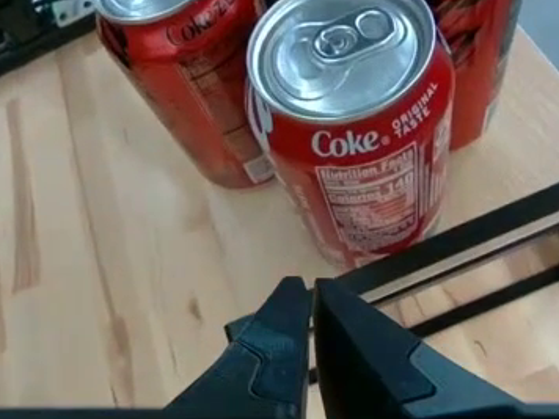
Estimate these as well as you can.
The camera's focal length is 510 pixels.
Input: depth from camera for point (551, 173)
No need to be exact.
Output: 24 centimeters.
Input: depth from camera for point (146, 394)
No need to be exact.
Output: 39 centimeters.
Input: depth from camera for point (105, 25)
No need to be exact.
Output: 18 centimeters.
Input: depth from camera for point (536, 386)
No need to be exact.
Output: 33 centimeters.
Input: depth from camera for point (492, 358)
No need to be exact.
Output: 35 centimeters.
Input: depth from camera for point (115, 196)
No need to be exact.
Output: 48 centimeters.
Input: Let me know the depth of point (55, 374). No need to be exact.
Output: 42 centimeters.
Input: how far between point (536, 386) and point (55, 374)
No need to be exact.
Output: 37 centimeters.
